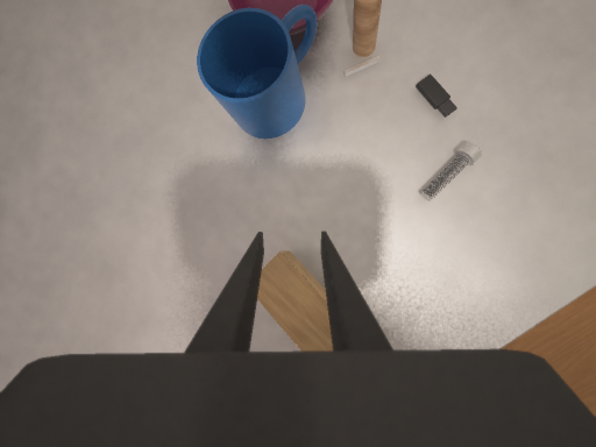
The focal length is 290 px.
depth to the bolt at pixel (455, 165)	25.9 cm
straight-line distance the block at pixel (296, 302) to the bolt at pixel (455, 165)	18.2 cm
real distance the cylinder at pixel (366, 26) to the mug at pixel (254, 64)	11.3 cm
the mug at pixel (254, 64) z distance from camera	30.0 cm
